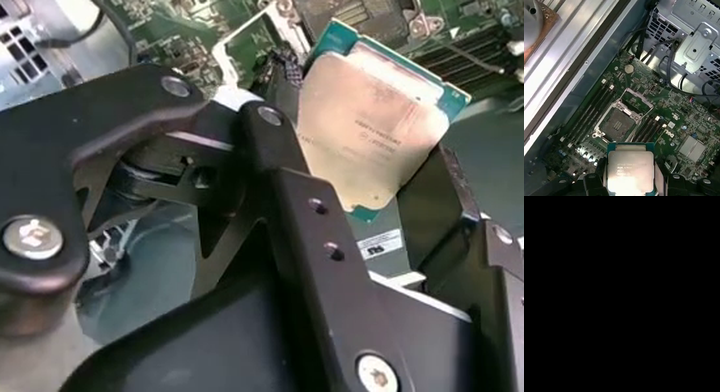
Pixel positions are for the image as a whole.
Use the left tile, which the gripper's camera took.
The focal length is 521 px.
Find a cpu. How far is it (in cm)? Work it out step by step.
Position in the image: (375, 130)
Endpoints: (300, 89), (423, 161)
Size in pixels = sqrt((423 - 300)^2 + (161 - 89)^2) = 143 px
True size: about 4.3 cm
Distance from the camera = focal length * true size / size in pixels = 521 * 4.3 / 143 = 15.7 cm
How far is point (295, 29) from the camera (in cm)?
32.8
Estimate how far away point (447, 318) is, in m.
0.093
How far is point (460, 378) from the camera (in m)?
0.081
